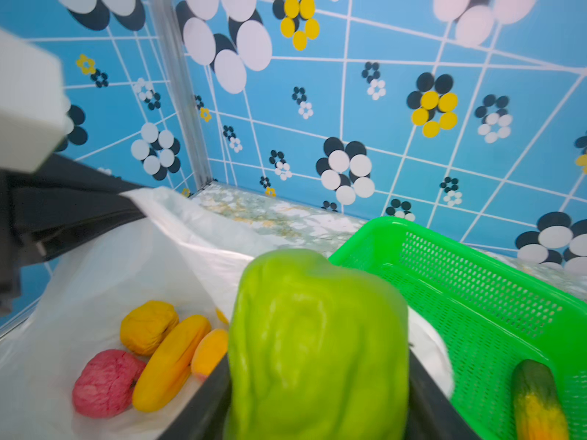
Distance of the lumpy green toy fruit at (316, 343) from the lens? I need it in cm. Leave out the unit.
6.8

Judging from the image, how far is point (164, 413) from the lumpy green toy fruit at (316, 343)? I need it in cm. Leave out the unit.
38.5

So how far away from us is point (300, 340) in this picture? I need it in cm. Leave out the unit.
6.9

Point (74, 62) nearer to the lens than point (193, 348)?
no

